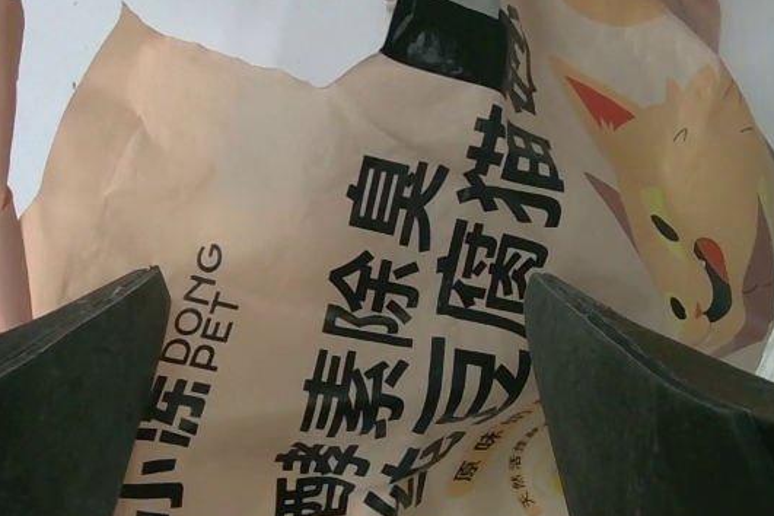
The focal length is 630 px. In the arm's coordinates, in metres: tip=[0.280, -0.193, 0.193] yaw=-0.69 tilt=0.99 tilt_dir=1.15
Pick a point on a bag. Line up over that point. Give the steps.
Bag: at (347, 212)
Going straight down, the gripper lands at: (347, 281)
Gap right in the picture ≈ 0.001 m
Gap up in the picture ≈ 0.015 m
Picture right, in the arm's axes = (cos(yaw), sin(yaw)) = (cos(-0.69), sin(-0.69)) = (0.771, -0.637)
Picture up, in the arm's axes = (-sin(yaw), cos(yaw)) = (0.637, 0.771)
Move = gap right × picture right + gap up × picture up = 0.001 × (0.771, -0.637) + 0.015 × (0.637, 0.771) = (0.010, 0.011) m
New position = tip + move = (0.280, -0.193) + (0.010, 0.011) = (0.290, -0.182) m
Length of the move = √(0.010² + 0.011²) = 0.015 m
Lined up before the move (within 0.02 m)? 0.015 < 0.02, so yes
